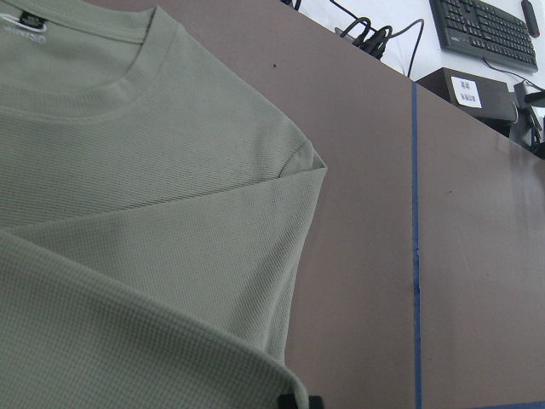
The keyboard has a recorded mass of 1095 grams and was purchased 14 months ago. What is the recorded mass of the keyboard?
The recorded mass of the keyboard is 1095 grams.
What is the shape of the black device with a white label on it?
It is shaped like a rectangular box.
Looking at this photo, would you say the spot at (242, 153) is nearer to the camera than the spot at (207, 327)? Yes or no?
No.
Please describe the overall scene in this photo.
A greyish-green garment with a round neckline lies on a brown surface marked with blue lines. Beyond the edge of that surface, a black keyboard, a dark box with a white label and several black cables are visible on a white surface.
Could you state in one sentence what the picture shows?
The picture shows a greyish-green garment spread on a brown surface, with a keyboard and other electronic equipment in the background.
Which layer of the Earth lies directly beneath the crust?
The mantle lies directly beneath the Earth's crust.
Need to know if the spot at (530, 196) is further from the camera than the keyboard near (485, 30). Yes or no?
No.
